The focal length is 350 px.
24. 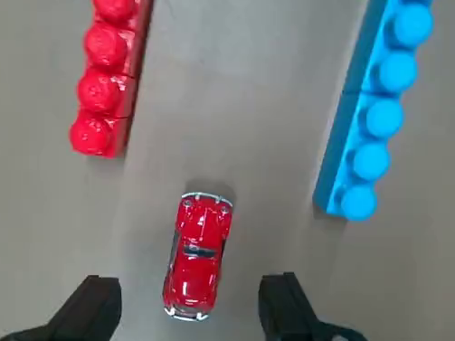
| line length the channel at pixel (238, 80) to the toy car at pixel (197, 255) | 145mm |
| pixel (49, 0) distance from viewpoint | 268mm |
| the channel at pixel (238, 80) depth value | 288mm |
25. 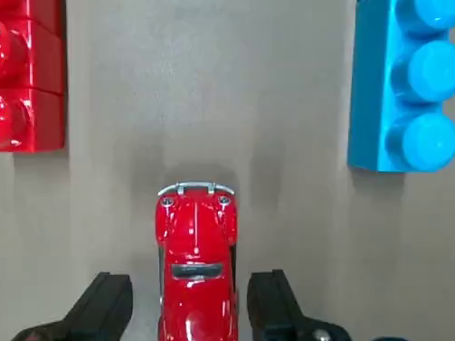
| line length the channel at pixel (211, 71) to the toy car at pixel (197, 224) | 88mm |
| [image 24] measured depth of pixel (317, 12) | 283mm |
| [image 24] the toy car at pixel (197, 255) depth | 277mm |
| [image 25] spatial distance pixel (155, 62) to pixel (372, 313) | 206mm |
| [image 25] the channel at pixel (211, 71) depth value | 202mm |
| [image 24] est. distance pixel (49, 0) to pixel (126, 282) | 245mm |
